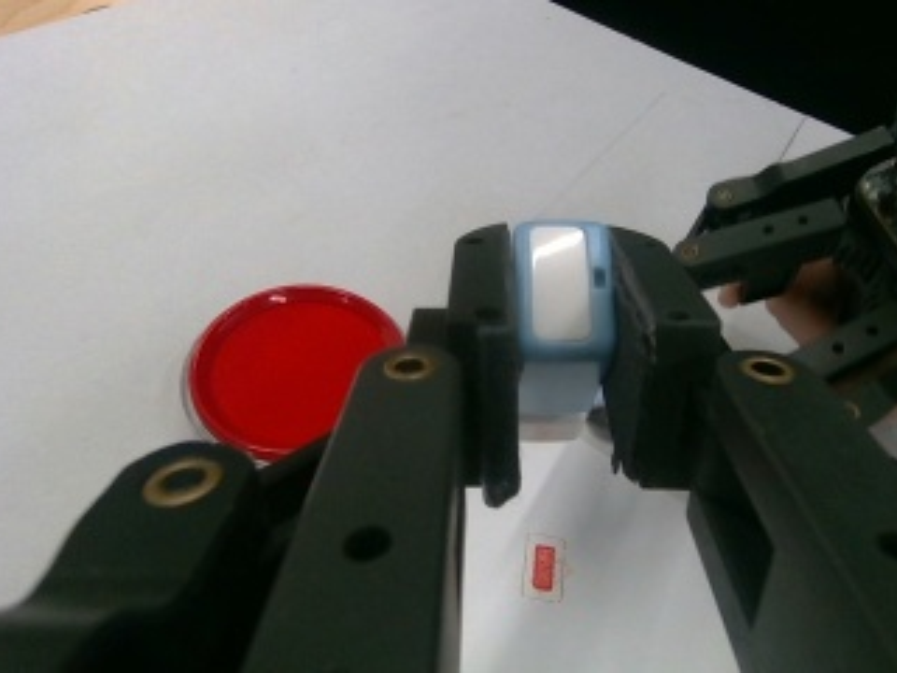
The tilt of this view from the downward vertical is 39 deg.
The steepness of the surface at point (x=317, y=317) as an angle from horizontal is 2 deg.
